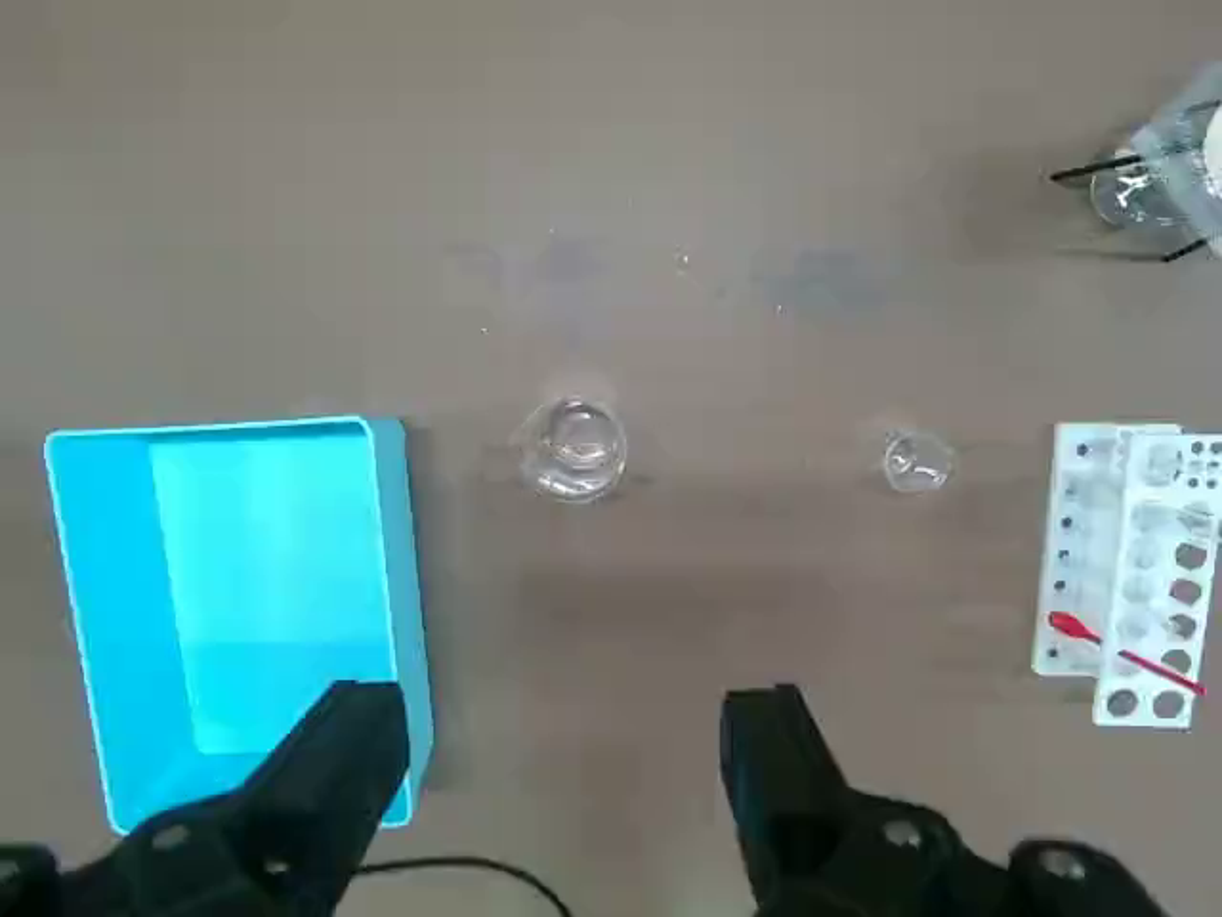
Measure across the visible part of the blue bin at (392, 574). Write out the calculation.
Actual span ≈ 26.6 cm
Edge pixels: (77, 644), (422, 609)
Apparent span = √((422 − 77)² + (644 − 609)²) = 347 px
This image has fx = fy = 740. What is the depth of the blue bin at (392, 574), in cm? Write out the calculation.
Distance from the camera = focal length × actual span / apparent span = 740 × 26.6 / 347 = 56.7 cm
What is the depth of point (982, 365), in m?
0.608
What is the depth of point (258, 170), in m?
0.596
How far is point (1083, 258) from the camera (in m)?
0.593
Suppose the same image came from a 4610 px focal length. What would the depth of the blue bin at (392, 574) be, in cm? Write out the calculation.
Distance from the camera = focal length × actual span / apparent span = 4610 × 26.6 / 347 = 353.4 cm
